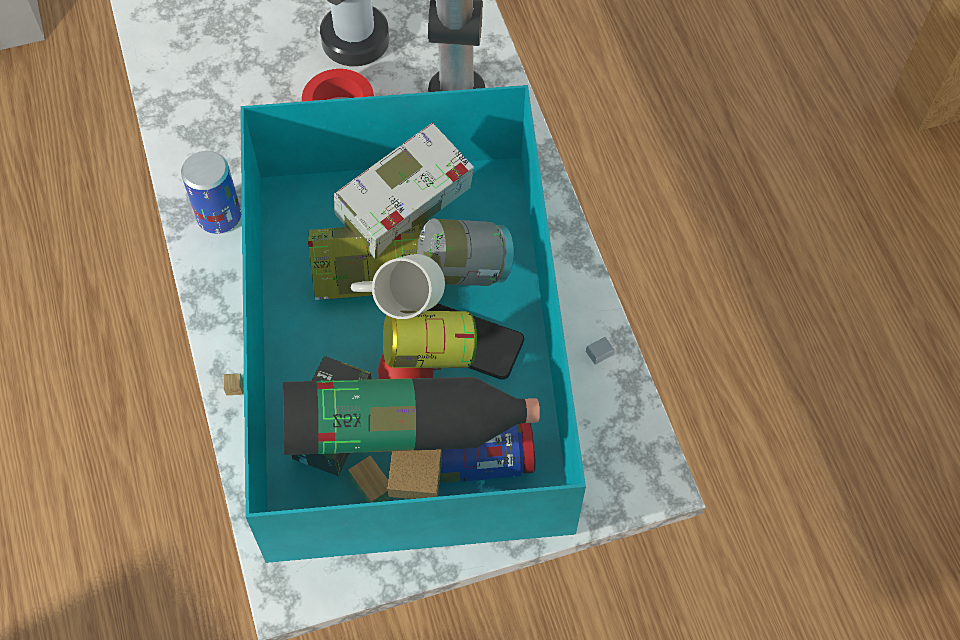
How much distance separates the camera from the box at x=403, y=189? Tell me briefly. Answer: Estimated at 1.77 meters.
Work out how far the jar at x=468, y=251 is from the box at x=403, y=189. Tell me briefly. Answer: Looks like 0.13 meters.
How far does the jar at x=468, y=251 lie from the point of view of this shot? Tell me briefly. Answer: About 1.73 meters from the camera.
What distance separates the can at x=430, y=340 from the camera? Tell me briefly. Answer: 1.66 meters.
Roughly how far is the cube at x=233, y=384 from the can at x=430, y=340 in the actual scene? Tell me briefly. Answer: Roughly 0.30 meters.
